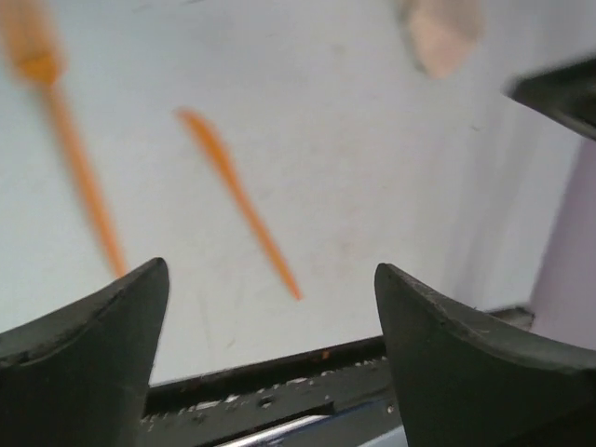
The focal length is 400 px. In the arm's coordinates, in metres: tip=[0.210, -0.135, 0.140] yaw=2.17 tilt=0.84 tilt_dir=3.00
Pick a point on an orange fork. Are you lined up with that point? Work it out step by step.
Orange fork: pixel (24, 30)
Going straight down, the gripper lands at: (144, 203)
Error right in the picture ≈ -0.051 m
Error up in the picture ≈ 0.095 m
Picture right, in the arm's axes = (cos(yaw), sin(yaw)) = (cos(2.17), sin(2.17)) = (-0.564, 0.826)
Picture up, in the arm's axes = (-sin(yaw), cos(yaw)) = (-0.826, -0.564)
Move = error right * picture right + error up * picture up = -0.051 * (-0.564, 0.826) + 0.095 * (-0.826, -0.564) = (-0.050, -0.096) m
New position = tip + move = (0.210, -0.135) + (-0.050, -0.096) = (0.160, -0.231) m
Distance to move = sqrt((-0.050)^2 + (-0.096)^2) = 0.108 m
Lined up (within 0.02 m)? 0.108 >= 0.02, so no
